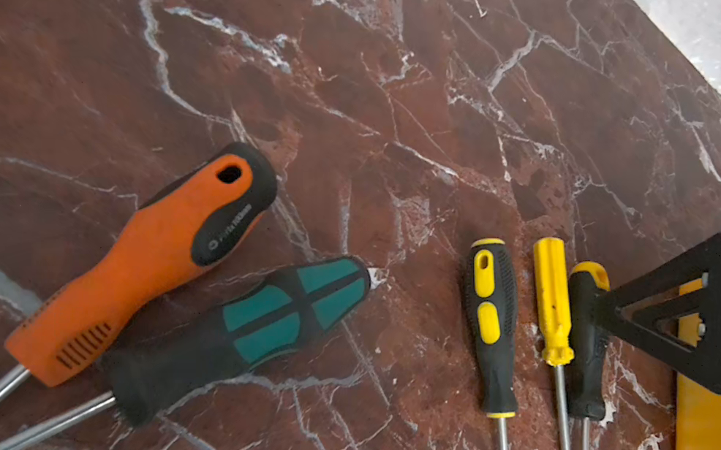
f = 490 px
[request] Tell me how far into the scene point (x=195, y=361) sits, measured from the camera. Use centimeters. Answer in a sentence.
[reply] Point (x=195, y=361) has a depth from the camera of 16.1 centimeters.
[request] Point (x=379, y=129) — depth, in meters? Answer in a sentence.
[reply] Point (x=379, y=129) sits 0.263 meters from the camera.
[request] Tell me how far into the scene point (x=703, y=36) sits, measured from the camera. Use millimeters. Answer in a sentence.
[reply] In this image, the depth of point (x=703, y=36) is roughly 506 millimeters.
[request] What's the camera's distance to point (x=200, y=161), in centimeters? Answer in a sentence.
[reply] Looking through the camera, point (x=200, y=161) is about 21.2 centimeters away.
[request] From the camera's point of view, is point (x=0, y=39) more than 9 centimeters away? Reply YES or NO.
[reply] YES
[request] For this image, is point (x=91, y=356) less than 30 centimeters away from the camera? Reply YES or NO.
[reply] YES
